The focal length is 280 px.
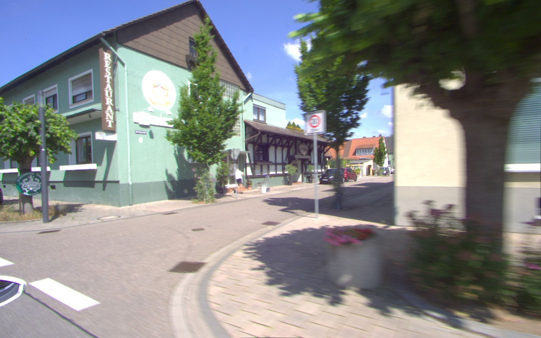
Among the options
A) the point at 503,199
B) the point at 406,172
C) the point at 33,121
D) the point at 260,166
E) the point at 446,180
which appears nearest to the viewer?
the point at 503,199

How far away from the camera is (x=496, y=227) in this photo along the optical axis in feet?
9.13

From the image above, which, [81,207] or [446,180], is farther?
[81,207]

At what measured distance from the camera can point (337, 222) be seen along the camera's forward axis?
309 inches

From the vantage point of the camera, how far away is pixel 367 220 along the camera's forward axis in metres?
7.86

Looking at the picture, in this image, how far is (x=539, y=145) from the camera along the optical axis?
5444 mm

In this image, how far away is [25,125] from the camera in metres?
9.27

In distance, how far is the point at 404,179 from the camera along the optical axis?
6485 mm

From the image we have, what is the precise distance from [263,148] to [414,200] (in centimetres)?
2183

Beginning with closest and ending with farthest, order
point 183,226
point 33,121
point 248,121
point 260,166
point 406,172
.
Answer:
point 406,172, point 183,226, point 33,121, point 248,121, point 260,166

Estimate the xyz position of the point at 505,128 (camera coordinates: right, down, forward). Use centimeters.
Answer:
(241, -45, 284)

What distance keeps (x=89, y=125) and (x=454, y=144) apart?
15.9 metres

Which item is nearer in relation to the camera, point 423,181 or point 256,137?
point 423,181

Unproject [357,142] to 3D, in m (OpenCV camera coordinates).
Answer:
(20.66, -7.25, 66.27)

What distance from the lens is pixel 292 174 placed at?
2553cm

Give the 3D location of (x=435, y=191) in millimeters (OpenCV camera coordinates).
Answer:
(3634, 373, 6120)

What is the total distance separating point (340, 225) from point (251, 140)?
599 inches

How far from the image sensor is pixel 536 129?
17.9ft

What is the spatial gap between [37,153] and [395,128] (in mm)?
12422

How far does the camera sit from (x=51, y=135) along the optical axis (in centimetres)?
998

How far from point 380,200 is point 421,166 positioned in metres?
6.54

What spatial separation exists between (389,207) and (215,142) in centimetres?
815

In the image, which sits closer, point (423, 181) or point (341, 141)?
point (423, 181)
